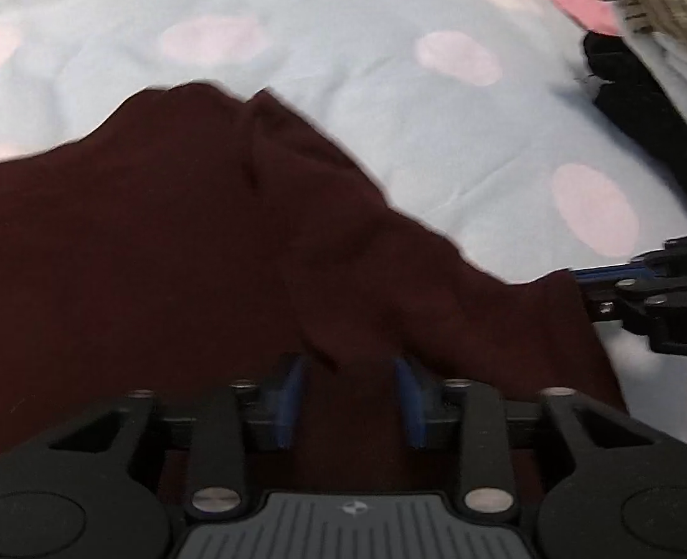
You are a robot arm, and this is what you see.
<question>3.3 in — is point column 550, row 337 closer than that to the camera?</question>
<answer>No.</answer>
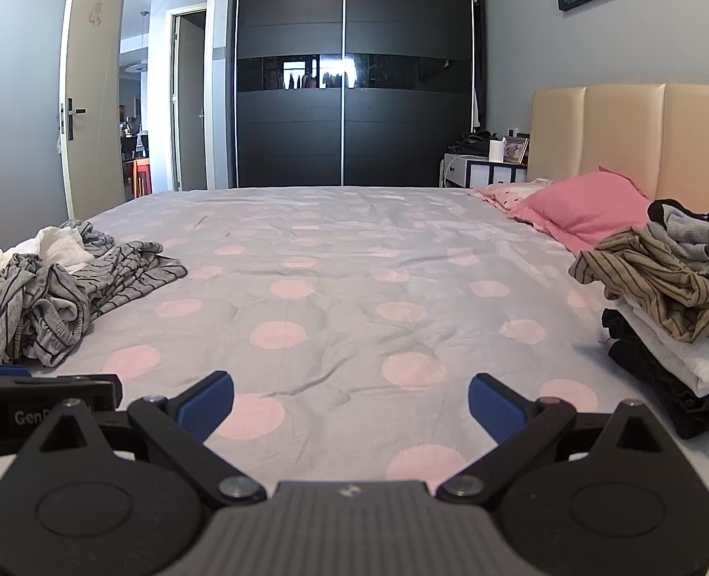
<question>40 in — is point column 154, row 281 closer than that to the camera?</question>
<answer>Yes.</answer>
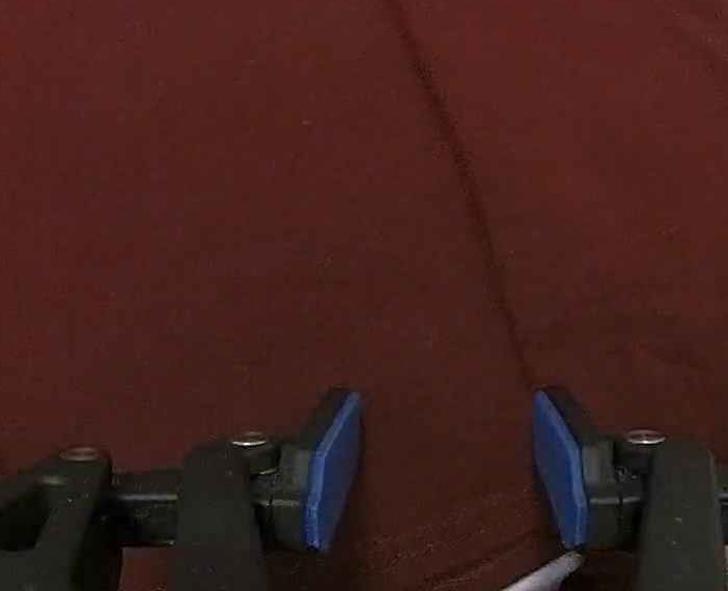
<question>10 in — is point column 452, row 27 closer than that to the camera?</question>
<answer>Yes.</answer>
